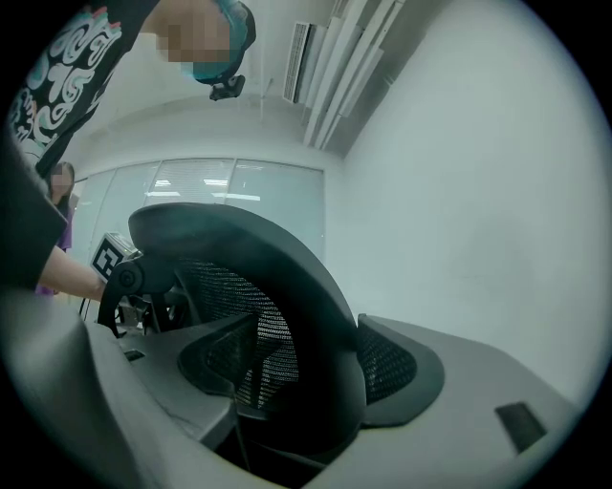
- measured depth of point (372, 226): 114.4 centimetres
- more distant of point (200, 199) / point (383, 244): Point (200, 199)
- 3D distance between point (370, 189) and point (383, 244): 52.4 centimetres
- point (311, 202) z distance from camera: 154.8 centimetres
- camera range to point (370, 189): 118.2 centimetres
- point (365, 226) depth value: 124.1 centimetres
